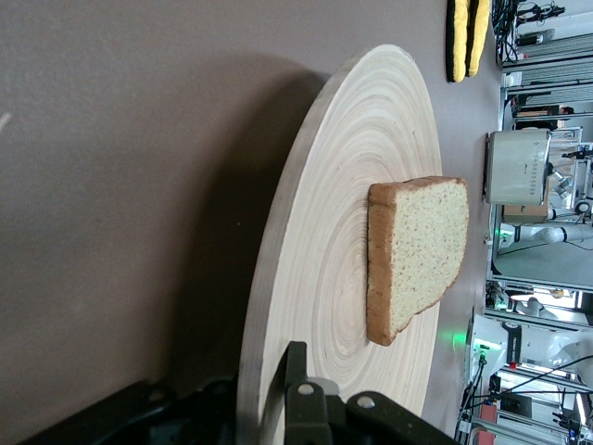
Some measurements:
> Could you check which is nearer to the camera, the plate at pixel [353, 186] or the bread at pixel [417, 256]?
The plate.
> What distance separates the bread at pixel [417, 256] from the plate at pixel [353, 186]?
90 mm.
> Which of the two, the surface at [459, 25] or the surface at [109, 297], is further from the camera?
The surface at [459, 25].
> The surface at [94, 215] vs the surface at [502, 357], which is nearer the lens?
The surface at [94, 215].
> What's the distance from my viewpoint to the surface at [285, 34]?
173 mm.
